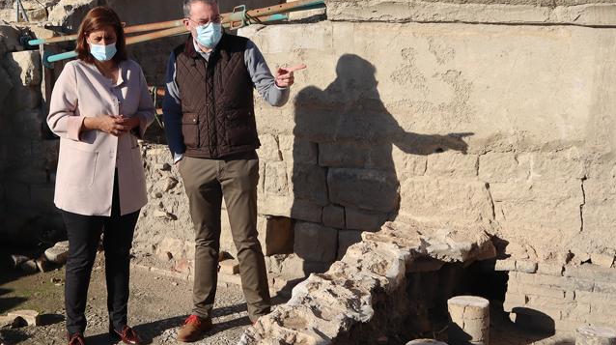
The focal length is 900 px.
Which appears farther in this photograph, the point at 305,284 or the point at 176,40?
the point at 176,40

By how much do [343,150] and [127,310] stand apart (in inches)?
64.4

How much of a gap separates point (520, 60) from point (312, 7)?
173 cm

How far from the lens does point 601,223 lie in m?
4.83

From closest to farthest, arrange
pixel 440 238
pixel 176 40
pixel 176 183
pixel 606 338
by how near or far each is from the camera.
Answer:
pixel 606 338
pixel 440 238
pixel 176 183
pixel 176 40

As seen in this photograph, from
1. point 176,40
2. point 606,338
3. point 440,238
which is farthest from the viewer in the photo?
point 176,40

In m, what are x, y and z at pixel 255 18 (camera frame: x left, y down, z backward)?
(0.37, -1.09, -6.36)

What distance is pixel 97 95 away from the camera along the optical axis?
463 cm

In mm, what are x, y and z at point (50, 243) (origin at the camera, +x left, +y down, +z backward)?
(1989, 547, -6873)

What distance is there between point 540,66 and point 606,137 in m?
0.49

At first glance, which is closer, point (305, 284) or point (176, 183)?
point (305, 284)

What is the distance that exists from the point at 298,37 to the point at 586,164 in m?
1.79

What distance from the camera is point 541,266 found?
4.92 m

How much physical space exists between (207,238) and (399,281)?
1.15m

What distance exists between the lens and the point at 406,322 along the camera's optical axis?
4.85 metres

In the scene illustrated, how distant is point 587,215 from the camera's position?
4.86 metres

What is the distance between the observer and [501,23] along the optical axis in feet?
15.8

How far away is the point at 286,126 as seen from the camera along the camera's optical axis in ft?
18.4

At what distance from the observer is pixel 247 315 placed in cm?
554

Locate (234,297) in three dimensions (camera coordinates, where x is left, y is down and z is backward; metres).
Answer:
(0.48, 0.81, -5.88)

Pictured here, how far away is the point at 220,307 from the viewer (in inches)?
224

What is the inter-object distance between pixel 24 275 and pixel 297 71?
2.59m
